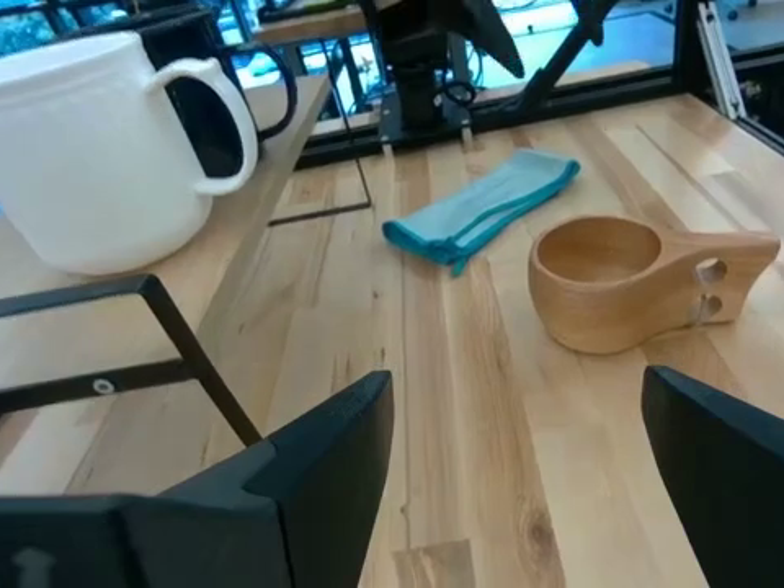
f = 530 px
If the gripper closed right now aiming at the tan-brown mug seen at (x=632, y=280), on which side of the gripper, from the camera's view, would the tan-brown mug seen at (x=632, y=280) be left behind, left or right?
right

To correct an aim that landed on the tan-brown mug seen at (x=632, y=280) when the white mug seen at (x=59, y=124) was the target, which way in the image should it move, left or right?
left

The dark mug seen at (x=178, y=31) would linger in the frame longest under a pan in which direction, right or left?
left

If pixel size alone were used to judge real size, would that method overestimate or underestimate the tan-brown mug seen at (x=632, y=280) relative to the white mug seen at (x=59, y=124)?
underestimate

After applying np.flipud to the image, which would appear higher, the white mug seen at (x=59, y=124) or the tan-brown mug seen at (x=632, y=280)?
the tan-brown mug

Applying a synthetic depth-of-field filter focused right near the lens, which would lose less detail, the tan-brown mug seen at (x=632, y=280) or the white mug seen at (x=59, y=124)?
the white mug

